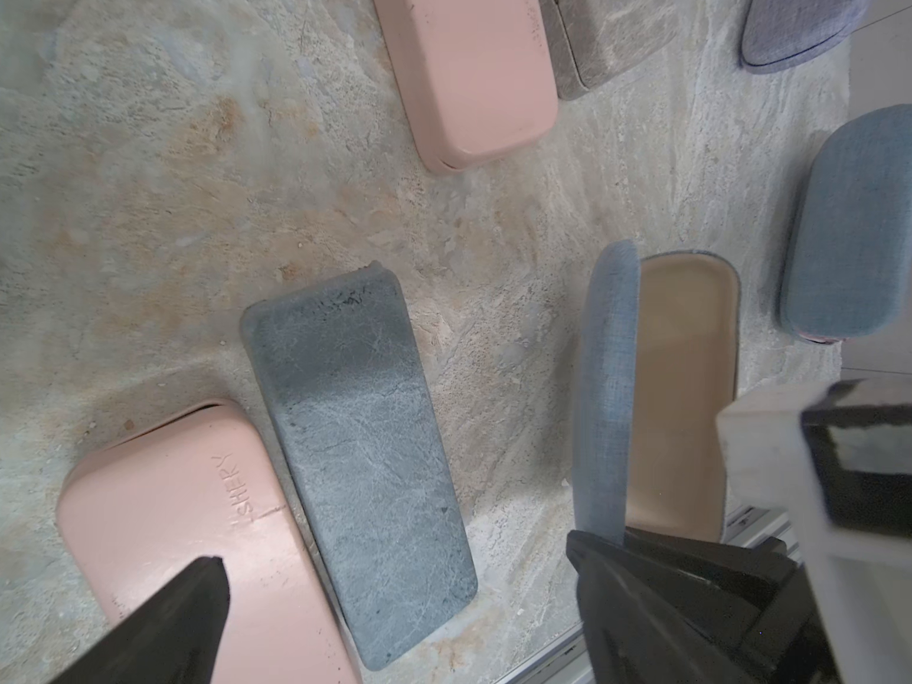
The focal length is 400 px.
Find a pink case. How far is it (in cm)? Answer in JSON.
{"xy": [461, 26], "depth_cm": 16.6}
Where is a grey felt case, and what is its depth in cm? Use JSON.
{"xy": [327, 338], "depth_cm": 15.3}
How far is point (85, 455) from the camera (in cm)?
15.2
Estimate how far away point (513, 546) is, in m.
0.246
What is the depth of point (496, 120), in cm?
17.7
